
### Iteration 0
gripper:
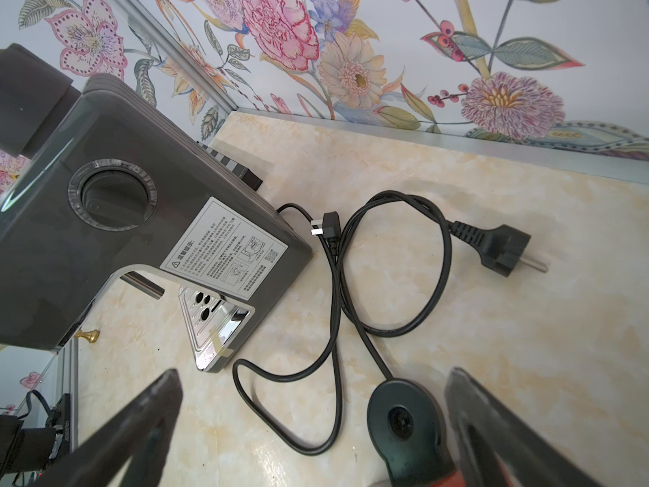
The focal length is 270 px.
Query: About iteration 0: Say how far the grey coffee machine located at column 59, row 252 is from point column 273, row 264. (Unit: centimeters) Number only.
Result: 19.0

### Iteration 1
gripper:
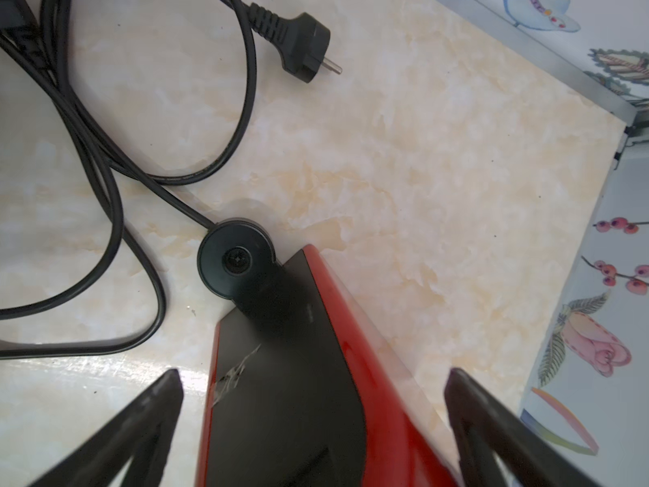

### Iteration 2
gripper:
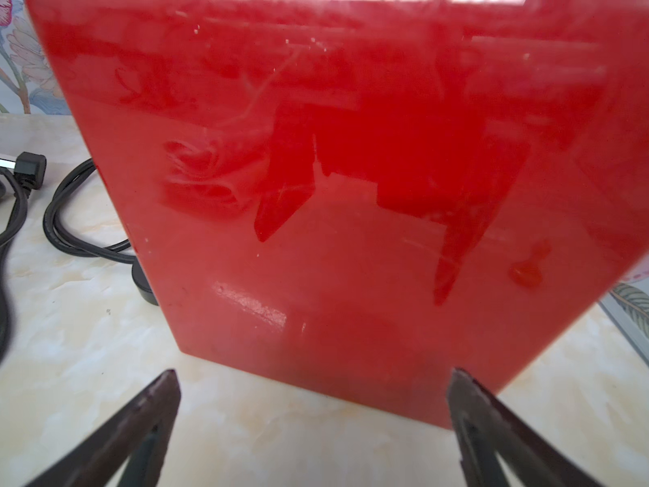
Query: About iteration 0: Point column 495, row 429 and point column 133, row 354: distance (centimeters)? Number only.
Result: 63.1
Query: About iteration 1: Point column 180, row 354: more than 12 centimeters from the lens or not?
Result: Yes
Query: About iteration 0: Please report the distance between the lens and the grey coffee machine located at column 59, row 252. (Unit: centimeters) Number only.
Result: 19.8
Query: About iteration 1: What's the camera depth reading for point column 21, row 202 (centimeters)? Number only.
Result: 18.1
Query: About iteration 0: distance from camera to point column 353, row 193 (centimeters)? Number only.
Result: 37.8
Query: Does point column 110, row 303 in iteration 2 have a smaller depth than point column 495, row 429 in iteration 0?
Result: No
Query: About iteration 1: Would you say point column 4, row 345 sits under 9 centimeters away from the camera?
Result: No
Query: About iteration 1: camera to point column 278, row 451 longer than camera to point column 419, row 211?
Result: No
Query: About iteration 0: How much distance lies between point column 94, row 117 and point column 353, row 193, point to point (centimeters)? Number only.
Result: 28.2
